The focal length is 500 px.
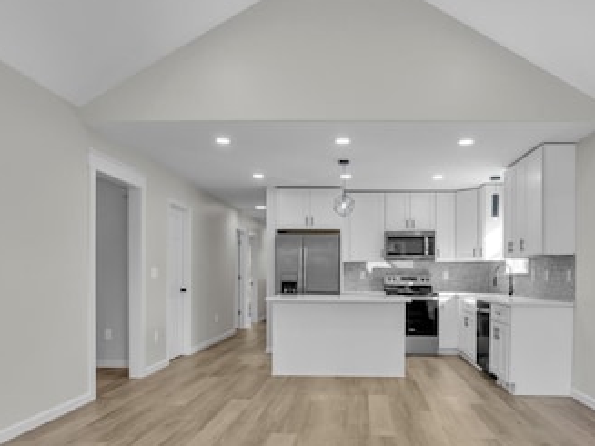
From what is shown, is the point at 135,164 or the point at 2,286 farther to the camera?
the point at 135,164

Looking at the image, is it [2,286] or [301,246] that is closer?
[2,286]

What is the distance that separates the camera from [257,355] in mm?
6907

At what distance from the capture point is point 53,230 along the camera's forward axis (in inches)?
161

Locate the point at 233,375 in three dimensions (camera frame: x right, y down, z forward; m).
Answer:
(-0.70, 1.73, 5.49)

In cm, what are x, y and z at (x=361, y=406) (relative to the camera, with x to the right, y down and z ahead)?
(55, 159, 410)

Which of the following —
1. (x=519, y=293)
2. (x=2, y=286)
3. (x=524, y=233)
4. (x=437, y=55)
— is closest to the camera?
(x=2, y=286)

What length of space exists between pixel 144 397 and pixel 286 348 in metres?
1.63

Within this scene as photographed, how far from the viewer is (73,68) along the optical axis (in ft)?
13.4

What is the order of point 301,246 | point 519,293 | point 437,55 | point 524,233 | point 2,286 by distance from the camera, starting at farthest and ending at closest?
point 301,246
point 519,293
point 524,233
point 437,55
point 2,286

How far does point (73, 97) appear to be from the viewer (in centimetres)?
436

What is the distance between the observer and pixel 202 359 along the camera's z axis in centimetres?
660

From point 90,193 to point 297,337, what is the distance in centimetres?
254

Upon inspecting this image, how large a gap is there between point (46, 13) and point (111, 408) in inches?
117

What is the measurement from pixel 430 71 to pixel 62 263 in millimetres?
3351

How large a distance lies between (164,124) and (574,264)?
3945mm

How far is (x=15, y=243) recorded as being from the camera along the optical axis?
3665 millimetres

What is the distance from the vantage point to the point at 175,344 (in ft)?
21.8

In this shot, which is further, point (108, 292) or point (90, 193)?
point (108, 292)

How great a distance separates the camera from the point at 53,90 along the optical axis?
4.18m

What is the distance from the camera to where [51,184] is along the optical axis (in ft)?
13.5

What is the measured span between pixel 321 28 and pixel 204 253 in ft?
14.4

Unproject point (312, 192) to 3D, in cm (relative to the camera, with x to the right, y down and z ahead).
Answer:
(24, -41, 732)
